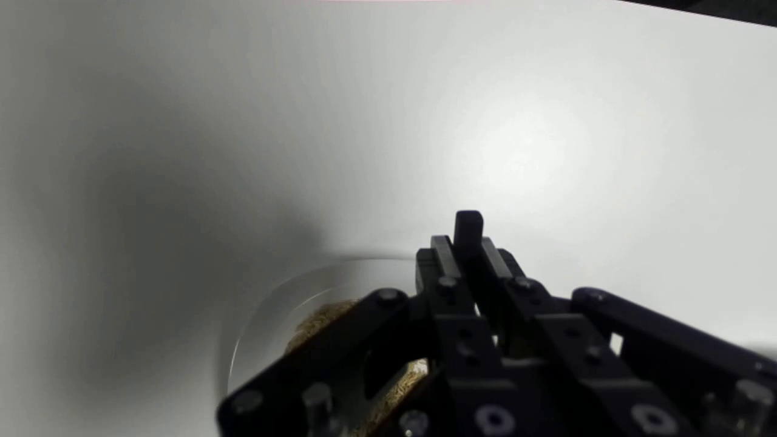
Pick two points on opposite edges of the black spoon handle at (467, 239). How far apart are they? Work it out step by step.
Physical span ≈ 2.0 cm
Endpoints: (465, 262), (470, 210)
Span in the image = sqrt((470 - 465)^2 + (262 - 210)^2) = 52 px
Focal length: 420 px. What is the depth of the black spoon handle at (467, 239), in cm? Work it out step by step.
Distance from the camera = focal length * physical span / span in the image = 420 * 2.0 / 52 = 16.2 cm
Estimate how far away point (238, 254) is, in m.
0.298
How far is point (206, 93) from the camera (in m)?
0.284
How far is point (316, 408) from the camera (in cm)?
8.4
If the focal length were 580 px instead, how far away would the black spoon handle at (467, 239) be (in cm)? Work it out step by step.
Distance from the camera = focal length * physical span / span in the image = 580 * 2.0 / 52 = 22.3 cm
